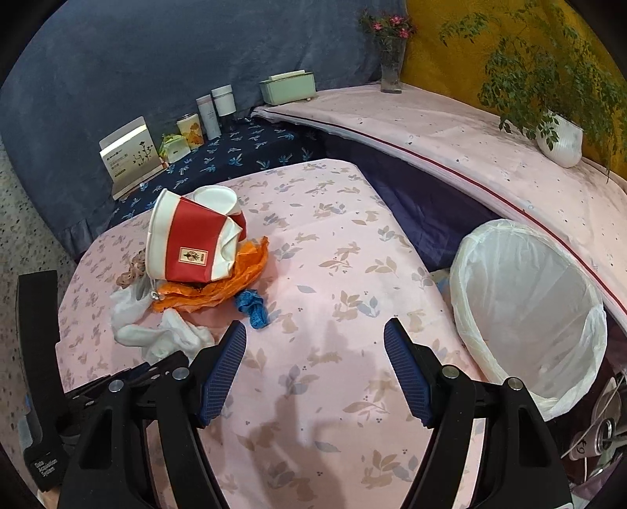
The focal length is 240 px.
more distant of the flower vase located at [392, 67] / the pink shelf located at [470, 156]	flower vase
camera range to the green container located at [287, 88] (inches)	28.4
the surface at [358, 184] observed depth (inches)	15.1
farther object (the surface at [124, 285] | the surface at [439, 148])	surface at [439, 148]
